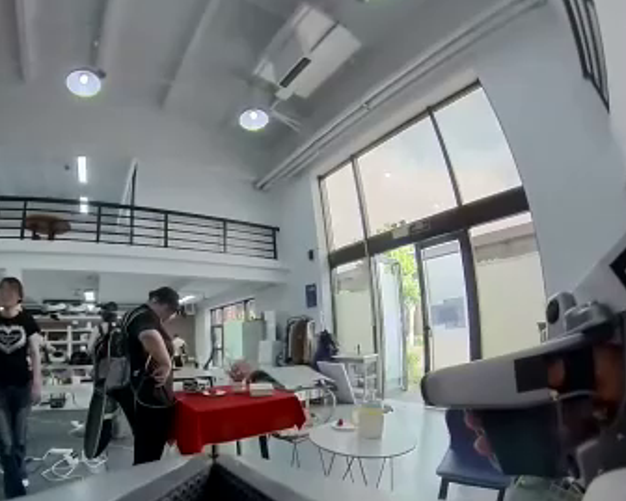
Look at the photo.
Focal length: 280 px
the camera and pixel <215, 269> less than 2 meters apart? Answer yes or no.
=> no
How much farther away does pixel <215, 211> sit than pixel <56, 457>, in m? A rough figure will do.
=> 4.1 meters
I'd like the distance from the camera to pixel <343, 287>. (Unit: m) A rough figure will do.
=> 5.0 meters
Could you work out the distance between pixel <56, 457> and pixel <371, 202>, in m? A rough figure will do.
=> 5.5 meters
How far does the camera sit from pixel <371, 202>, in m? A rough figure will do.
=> 5.0 meters
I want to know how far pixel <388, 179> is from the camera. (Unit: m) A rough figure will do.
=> 4.9 meters
